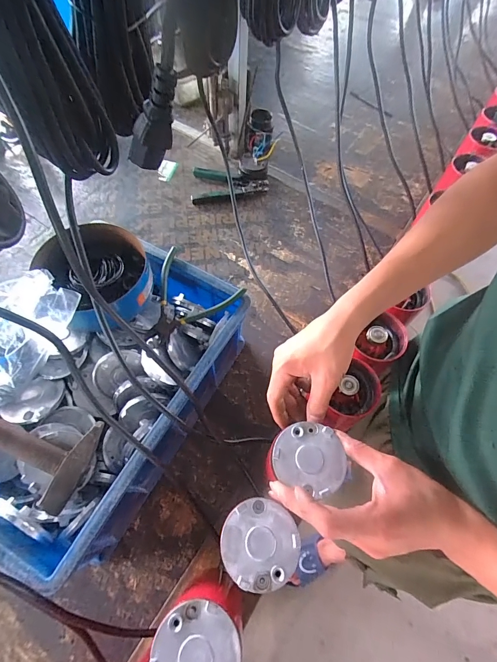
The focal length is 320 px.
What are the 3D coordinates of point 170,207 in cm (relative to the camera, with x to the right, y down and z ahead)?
(-18.1, -28.8, 75.2)

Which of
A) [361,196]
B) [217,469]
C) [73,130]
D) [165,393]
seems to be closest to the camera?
[73,130]

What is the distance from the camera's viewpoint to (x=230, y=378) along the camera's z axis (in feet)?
1.85

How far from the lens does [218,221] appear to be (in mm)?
734

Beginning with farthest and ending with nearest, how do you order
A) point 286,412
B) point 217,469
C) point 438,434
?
point 217,469 > point 286,412 > point 438,434

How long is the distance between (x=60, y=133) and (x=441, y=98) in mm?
1134

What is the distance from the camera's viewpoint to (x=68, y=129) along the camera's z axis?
0.26 meters

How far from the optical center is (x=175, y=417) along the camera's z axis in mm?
387

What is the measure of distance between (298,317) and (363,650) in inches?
46.00

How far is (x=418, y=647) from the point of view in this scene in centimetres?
106.4

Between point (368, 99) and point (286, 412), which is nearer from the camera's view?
point (286, 412)

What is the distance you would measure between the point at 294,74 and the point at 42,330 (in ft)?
3.98

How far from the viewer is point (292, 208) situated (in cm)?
76.7

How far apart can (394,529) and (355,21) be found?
186.1cm

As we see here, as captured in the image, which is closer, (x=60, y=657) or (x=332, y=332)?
(x=332, y=332)

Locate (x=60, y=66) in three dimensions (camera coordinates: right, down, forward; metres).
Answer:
(-0.132, -0.186, 0.227)

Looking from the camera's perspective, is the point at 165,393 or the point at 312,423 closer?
the point at 312,423

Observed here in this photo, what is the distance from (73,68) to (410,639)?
1.62 metres

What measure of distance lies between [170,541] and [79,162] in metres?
0.47

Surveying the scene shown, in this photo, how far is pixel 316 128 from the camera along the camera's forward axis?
932mm

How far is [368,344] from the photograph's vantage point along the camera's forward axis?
0.44 m

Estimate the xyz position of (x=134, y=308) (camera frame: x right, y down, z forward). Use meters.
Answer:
(-0.165, -0.033, 0.468)

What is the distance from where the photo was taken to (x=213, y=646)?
27.7 cm
